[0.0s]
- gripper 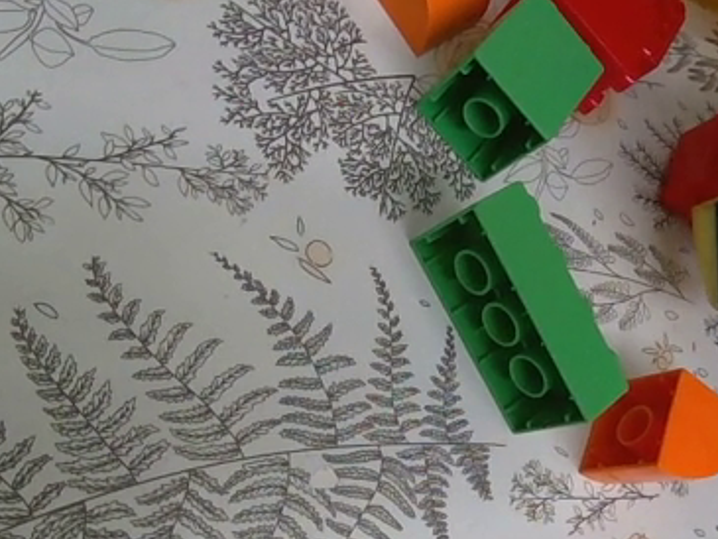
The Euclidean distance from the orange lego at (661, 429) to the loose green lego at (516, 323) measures 53 mm.
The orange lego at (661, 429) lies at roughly 204 mm from the camera.
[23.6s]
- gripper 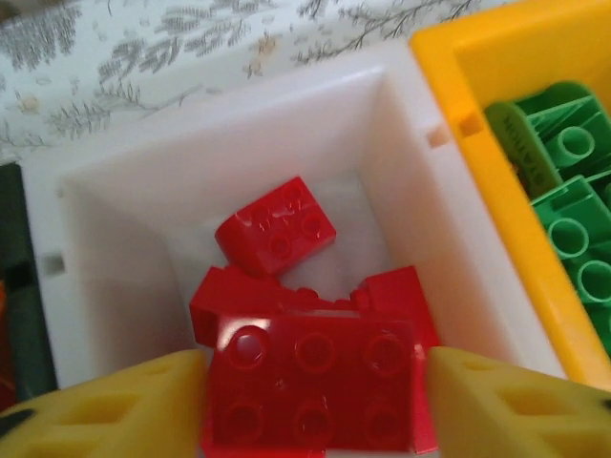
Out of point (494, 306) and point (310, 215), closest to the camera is point (494, 306).
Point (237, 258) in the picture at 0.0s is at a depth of 194 mm.
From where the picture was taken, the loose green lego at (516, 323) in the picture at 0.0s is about 198 mm away.
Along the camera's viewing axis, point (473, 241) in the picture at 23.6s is 99 mm out.
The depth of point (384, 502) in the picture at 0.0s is 193 mm.
